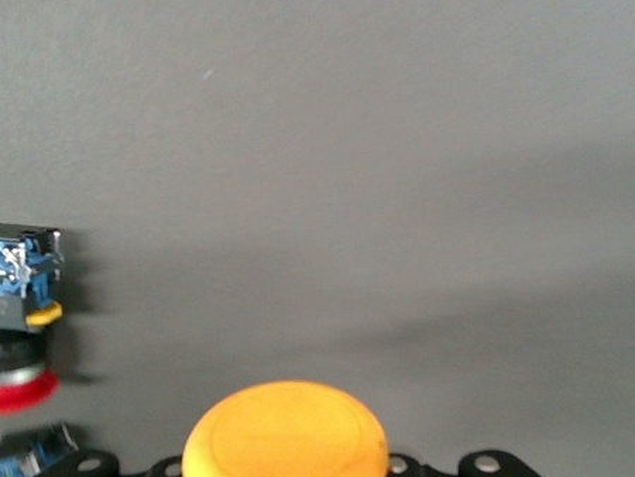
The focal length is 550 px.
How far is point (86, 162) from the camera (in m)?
0.24
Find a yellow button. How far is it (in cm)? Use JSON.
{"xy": [285, 460], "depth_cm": 10.4}
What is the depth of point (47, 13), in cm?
22.5
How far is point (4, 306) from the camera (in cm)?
22.8
